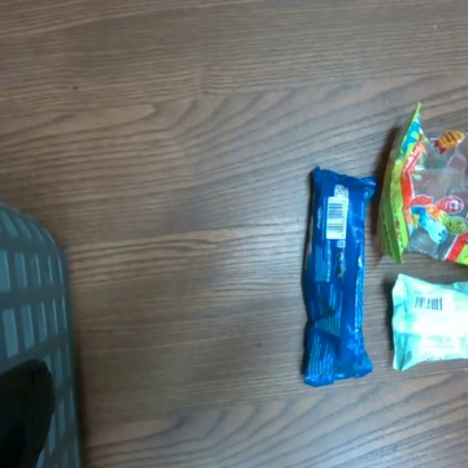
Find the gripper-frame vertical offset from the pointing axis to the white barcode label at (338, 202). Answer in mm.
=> 62 millimeters down
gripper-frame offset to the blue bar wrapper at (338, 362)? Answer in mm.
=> 58 millimeters right, 178 millimeters down, 199 millimeters forward
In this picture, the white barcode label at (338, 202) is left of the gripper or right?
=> Right
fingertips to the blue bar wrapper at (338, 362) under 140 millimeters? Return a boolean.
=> False
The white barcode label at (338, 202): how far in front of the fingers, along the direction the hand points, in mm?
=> 266 millimeters
